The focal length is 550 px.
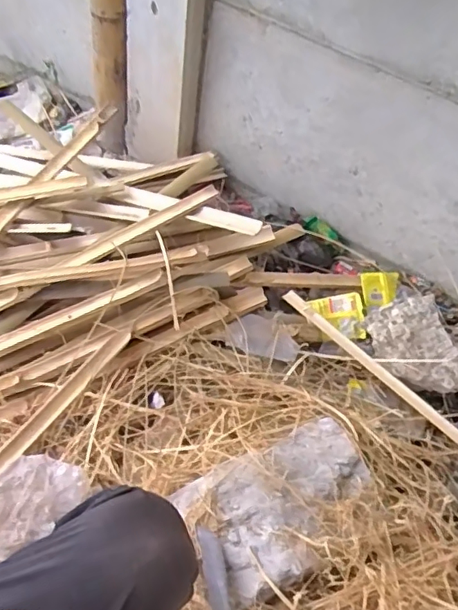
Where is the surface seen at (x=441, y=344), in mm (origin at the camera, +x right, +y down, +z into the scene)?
(409, 76, 1072)

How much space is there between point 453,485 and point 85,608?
0.760 meters

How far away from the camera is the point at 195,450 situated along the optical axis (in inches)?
34.79

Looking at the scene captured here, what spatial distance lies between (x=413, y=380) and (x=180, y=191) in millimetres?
629

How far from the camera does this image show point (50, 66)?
1438 mm

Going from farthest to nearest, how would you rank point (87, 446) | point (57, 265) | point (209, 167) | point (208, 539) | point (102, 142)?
point (102, 142)
point (209, 167)
point (57, 265)
point (87, 446)
point (208, 539)

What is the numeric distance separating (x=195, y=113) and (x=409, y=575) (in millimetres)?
1051

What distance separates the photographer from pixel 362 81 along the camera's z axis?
3.511 feet

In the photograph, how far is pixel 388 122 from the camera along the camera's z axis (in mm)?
1070

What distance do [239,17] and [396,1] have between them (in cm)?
30.7

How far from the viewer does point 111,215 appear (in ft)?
3.692

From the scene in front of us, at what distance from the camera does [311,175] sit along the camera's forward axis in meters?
1.238

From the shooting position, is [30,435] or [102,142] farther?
[102,142]

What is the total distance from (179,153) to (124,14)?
32.4cm

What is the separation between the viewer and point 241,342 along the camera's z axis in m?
1.097

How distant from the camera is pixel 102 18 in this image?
1.181 metres

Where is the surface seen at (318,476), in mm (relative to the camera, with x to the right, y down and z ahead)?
(141, 270, 863)

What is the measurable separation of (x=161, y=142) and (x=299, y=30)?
43.3 cm

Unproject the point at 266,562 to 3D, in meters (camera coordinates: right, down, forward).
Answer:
(0.054, 0.368, 0.777)

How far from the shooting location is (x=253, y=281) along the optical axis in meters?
1.148

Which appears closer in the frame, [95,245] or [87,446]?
[87,446]

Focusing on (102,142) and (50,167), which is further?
(102,142)

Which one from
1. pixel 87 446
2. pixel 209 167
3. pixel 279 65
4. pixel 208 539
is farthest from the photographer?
pixel 209 167
